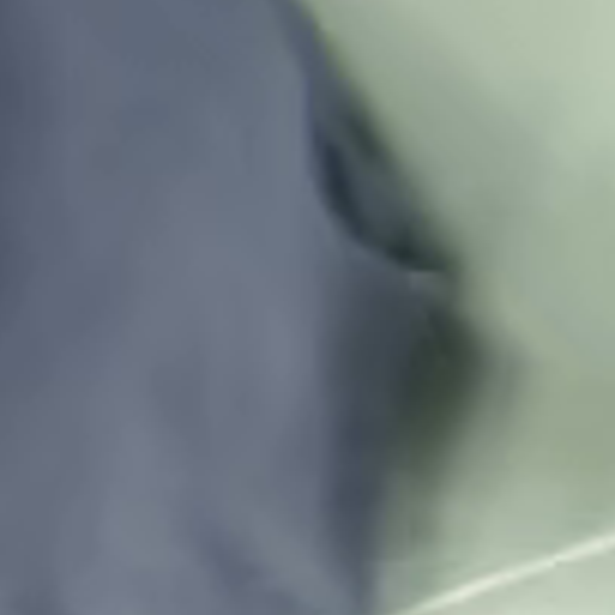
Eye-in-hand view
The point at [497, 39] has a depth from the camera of 17.8 cm.
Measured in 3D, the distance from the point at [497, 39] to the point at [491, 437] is 5.6 cm.
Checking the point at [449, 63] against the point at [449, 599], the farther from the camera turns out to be the point at [449, 599].
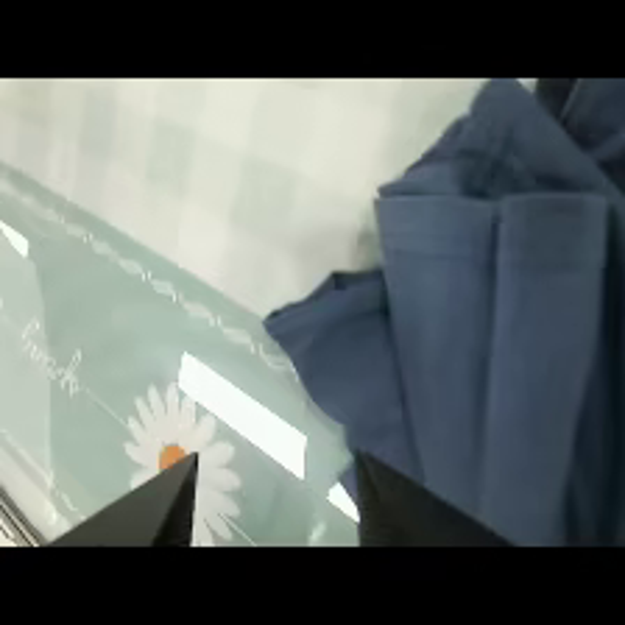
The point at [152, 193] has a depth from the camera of 41.6 cm.
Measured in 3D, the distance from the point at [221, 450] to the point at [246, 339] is 8.3 cm.
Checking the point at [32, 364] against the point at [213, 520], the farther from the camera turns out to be the point at [32, 364].
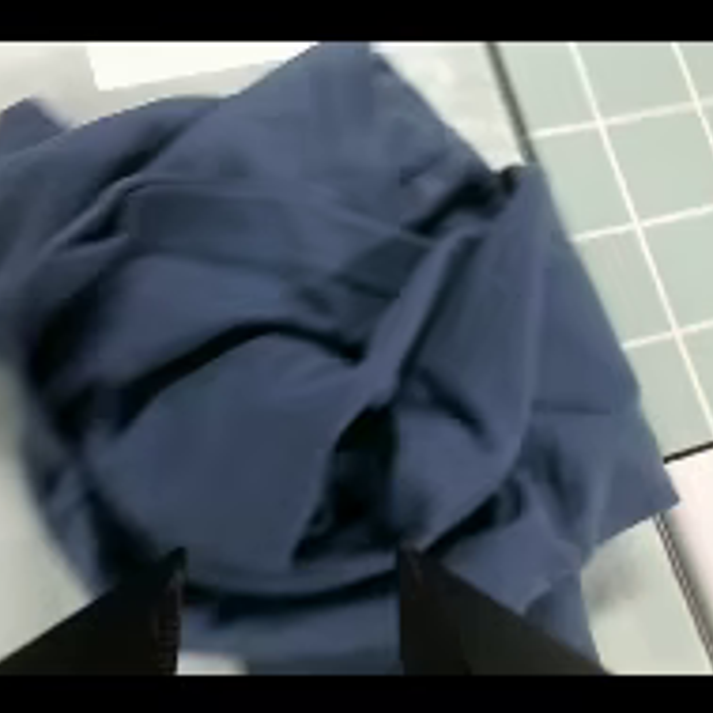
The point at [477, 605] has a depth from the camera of 16.1 cm.
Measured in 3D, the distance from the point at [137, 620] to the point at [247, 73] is 27.4 cm.
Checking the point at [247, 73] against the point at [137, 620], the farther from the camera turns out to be the point at [247, 73].
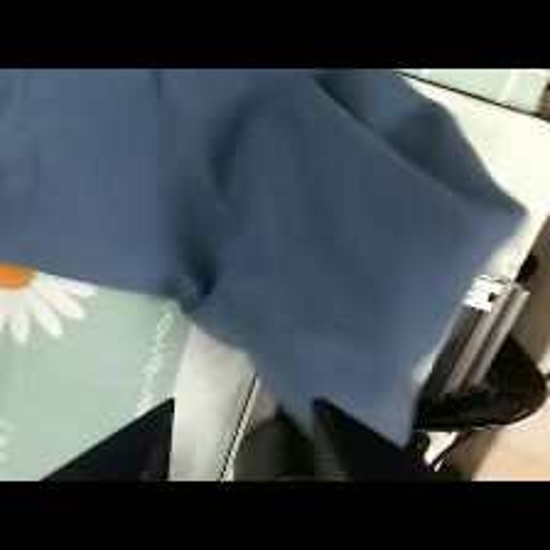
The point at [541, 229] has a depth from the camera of 40.4 cm.
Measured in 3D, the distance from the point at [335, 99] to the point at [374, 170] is 5.4 cm.
